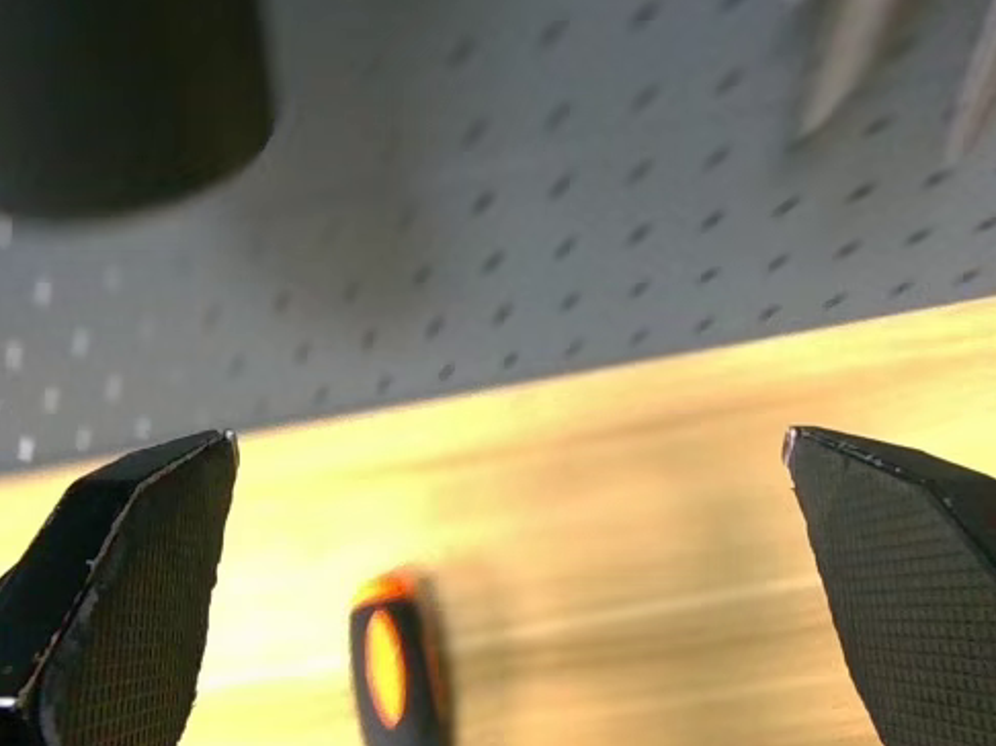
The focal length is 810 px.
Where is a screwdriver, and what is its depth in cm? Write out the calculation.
Position in the image: (404, 699)
Opposite edges: (364, 731), (451, 718)
Size in pixels = sqrt((451 - 364)^2 + (731 - 718)^2) = 88 px
True size: about 2.7 cm
Depth = focal length * true size / size in pixels = 810 * 2.7 / 88 = 24.9 cm
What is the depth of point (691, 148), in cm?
26.5
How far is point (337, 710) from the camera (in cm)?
24.8
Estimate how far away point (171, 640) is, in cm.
7.8
